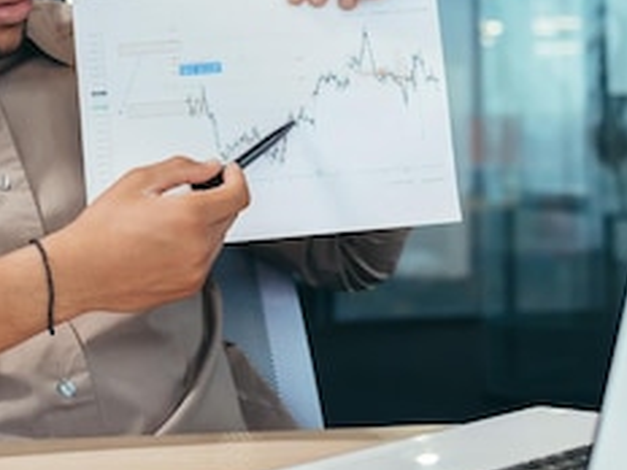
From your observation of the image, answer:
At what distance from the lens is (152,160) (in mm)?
1491

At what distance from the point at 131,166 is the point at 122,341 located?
8.7 inches

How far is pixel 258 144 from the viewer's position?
1493mm

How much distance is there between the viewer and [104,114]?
58.7 inches

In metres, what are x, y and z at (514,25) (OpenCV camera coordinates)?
(0.63, -0.65, 4.73)

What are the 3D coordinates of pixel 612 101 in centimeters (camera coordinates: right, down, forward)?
(93, -42, 477)

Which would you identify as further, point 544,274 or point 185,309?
point 544,274

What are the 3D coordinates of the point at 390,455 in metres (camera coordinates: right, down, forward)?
(0.06, 0.17, 1.19)

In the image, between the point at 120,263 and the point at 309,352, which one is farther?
the point at 309,352

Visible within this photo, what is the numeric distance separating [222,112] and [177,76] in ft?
0.19

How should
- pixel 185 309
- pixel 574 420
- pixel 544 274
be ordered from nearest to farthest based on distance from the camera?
pixel 574 420
pixel 185 309
pixel 544 274

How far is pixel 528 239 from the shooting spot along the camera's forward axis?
488cm

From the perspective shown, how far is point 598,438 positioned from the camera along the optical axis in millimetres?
799

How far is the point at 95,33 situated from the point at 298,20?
202 mm

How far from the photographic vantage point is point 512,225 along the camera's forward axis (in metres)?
4.89

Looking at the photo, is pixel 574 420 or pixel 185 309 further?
pixel 185 309

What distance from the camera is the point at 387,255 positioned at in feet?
5.94

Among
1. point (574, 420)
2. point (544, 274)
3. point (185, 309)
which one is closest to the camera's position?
point (574, 420)

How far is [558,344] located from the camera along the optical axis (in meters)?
4.89

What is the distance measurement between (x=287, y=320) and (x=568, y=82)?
314cm

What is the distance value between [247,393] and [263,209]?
12.6 inches

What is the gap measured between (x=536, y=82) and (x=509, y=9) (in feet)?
0.80

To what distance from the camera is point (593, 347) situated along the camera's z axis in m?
4.87
